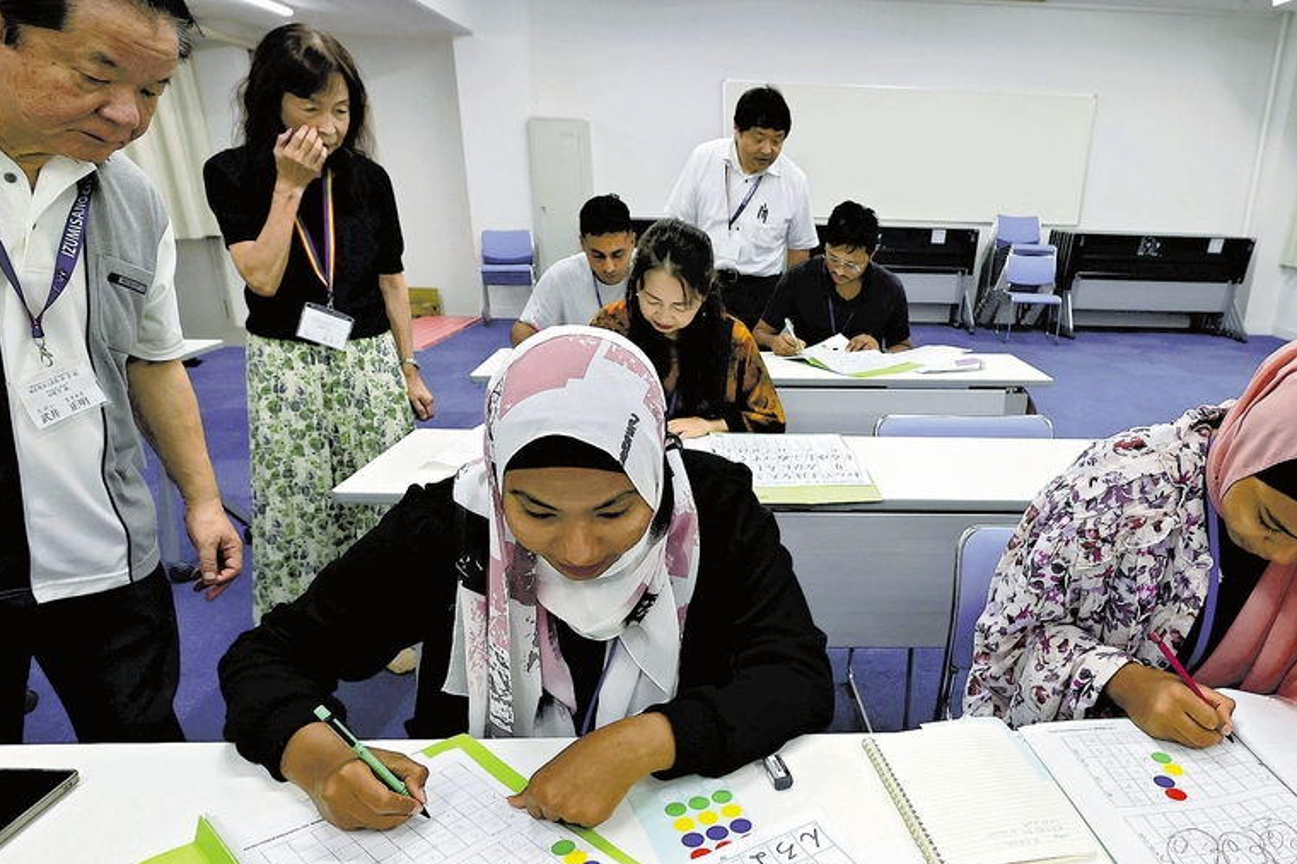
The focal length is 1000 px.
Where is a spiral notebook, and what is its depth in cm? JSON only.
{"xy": [977, 799], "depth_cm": 96.2}
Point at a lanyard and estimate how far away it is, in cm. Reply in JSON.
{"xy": [330, 246], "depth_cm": 187.8}
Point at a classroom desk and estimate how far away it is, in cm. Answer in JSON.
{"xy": [847, 542], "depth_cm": 188.3}
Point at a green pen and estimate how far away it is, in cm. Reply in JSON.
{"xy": [366, 755], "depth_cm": 92.4}
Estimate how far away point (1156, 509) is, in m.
1.19
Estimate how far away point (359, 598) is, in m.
1.09
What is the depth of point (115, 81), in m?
1.02
